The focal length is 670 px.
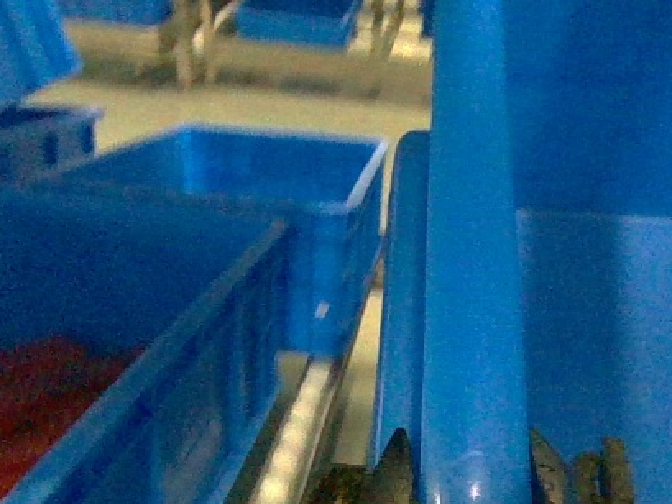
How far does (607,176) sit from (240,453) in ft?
1.187

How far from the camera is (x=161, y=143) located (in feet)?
3.225

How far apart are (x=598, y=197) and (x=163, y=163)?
0.780m

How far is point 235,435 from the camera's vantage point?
529 millimetres

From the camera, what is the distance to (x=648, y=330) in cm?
27.6

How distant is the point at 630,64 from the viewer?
0.791 feet

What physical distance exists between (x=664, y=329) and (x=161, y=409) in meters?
0.258

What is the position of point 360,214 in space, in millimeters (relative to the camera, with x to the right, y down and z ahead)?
(27, -39, 709)

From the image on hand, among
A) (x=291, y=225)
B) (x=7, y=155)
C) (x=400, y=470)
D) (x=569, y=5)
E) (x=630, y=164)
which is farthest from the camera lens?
(x=7, y=155)

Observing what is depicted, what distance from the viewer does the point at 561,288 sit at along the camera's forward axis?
11.48 inches

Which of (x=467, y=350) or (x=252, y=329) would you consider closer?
(x=467, y=350)

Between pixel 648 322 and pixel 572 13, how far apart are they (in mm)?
135

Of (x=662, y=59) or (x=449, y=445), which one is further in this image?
(x=662, y=59)

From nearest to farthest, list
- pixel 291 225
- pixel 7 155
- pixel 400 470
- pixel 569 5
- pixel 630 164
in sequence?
1. pixel 400 470
2. pixel 569 5
3. pixel 630 164
4. pixel 291 225
5. pixel 7 155

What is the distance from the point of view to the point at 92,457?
28.9cm

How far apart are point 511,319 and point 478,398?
1.5cm

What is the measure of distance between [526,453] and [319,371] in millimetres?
614

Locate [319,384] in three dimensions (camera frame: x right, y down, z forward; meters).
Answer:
(-0.016, 0.134, 0.666)

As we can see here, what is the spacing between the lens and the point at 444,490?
81mm

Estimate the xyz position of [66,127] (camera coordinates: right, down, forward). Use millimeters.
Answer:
(-379, -175, 1009)

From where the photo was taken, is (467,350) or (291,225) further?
(291,225)

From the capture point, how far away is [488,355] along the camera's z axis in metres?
0.094

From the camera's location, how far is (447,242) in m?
0.111
